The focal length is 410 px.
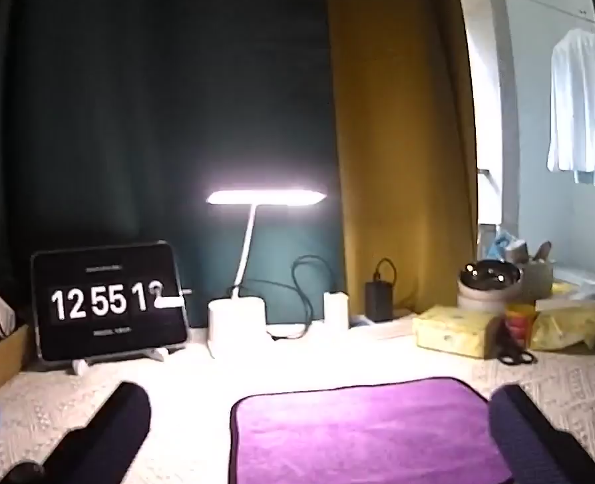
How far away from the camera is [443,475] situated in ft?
1.00

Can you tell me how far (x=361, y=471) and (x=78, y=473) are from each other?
12.73 inches

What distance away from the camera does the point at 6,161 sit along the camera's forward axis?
58.7cm

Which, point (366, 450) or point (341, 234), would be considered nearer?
point (366, 450)

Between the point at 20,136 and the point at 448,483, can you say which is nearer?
the point at 448,483

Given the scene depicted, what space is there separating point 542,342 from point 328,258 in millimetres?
399

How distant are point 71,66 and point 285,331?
0.62 meters

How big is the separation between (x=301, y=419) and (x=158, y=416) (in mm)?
171

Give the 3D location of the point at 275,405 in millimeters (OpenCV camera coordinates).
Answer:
(-28, 195, 461)

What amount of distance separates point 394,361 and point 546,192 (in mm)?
2345

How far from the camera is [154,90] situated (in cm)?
65.1

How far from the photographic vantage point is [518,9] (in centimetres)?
214.6

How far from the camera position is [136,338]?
598 mm

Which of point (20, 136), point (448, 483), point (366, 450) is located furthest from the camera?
point (20, 136)

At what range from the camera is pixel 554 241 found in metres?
2.35

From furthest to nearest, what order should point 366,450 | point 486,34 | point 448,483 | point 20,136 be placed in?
1. point 486,34
2. point 20,136
3. point 366,450
4. point 448,483

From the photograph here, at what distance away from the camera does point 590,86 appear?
156.1 centimetres

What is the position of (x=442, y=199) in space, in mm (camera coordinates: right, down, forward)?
(267, -81, 715)

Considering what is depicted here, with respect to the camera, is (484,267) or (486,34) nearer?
(484,267)

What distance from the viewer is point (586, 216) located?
2.18 m

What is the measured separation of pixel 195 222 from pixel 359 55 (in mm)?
425

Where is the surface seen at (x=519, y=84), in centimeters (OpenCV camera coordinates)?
(144.5, -106.9, 226.3)

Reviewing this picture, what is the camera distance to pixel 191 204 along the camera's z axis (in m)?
0.69
